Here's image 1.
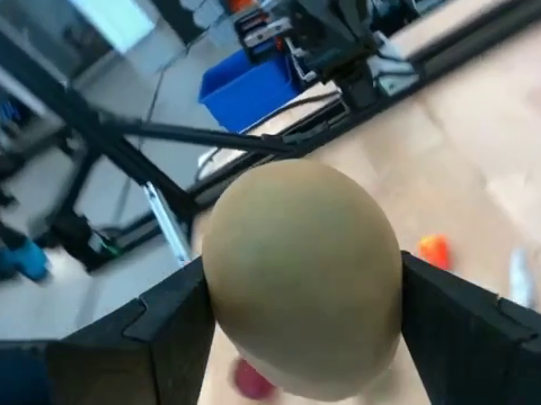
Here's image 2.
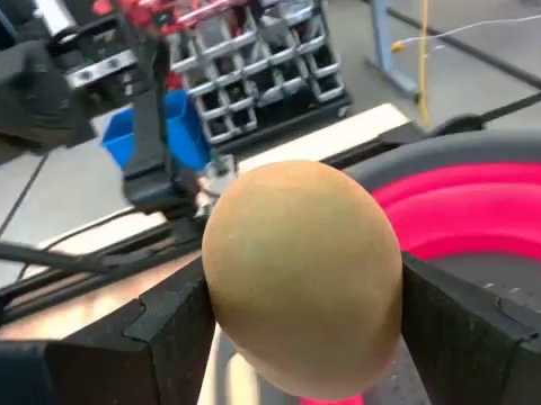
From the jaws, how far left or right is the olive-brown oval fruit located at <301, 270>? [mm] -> left 3 millimeters
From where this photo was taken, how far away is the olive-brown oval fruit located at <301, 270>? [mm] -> about 74 millimeters
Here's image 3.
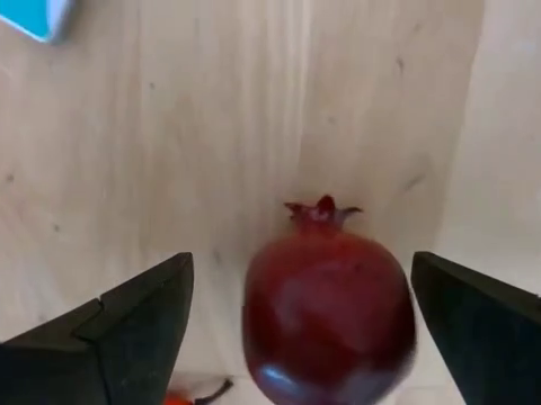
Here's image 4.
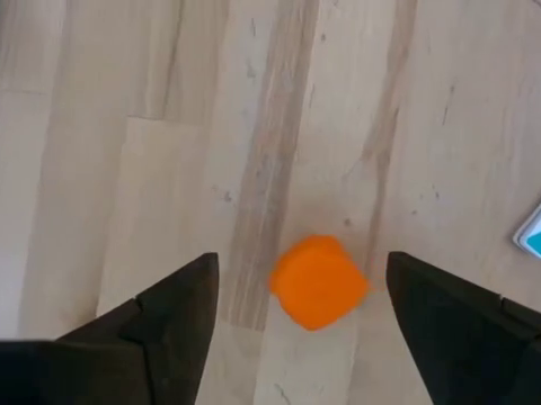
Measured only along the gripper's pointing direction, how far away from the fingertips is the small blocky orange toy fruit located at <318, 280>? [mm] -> about 37 millimeters
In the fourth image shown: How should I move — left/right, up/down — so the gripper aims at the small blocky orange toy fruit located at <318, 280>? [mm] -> right 11 millimeters, down 29 millimeters
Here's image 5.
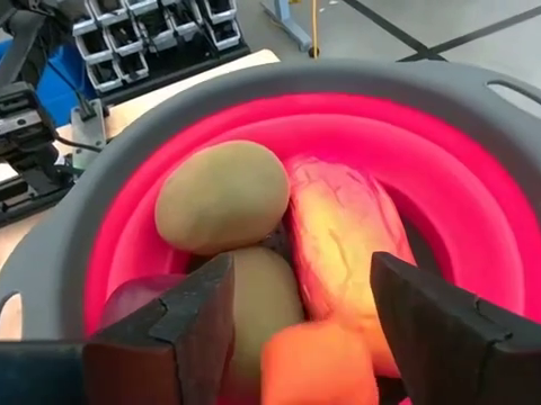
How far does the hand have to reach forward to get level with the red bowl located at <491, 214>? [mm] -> about 43 millimeters
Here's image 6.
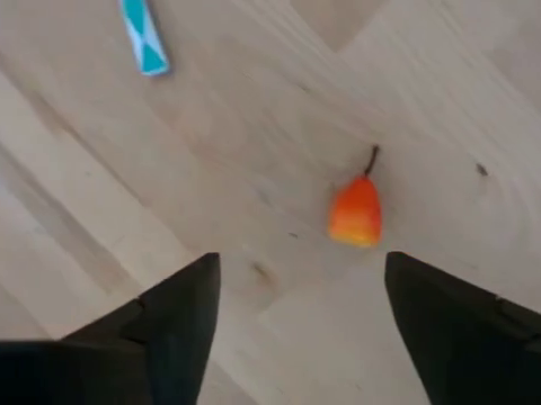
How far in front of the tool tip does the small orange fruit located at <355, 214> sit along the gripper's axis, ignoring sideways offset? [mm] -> about 68 millimeters
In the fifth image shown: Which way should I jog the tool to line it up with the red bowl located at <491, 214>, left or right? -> right
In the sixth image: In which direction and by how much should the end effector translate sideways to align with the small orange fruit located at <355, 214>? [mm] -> right 32 millimeters
